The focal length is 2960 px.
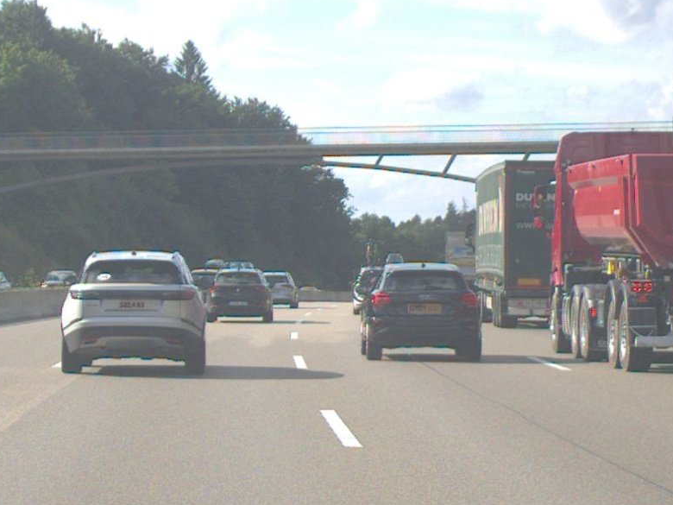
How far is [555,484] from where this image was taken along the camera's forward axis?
20084 mm

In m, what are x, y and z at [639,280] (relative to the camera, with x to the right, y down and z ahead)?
(4.94, 0.47, 48.56)

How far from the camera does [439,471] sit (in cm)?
2130

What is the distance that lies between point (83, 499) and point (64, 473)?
2.01 m

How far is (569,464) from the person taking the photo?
22032mm

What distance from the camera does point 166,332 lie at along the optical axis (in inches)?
1477

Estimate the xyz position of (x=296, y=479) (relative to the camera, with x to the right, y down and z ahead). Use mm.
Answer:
(-274, 1549, 20297)

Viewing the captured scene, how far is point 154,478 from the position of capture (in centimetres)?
2038

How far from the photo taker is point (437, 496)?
19138 millimetres

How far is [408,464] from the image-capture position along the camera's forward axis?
21.9 m

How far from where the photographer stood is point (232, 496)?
19033 millimetres

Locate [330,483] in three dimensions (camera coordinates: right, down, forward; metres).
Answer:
(-0.04, 1.55, 19.97)

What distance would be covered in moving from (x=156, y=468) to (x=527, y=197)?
47562 millimetres

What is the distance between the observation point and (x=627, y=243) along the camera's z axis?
4868cm
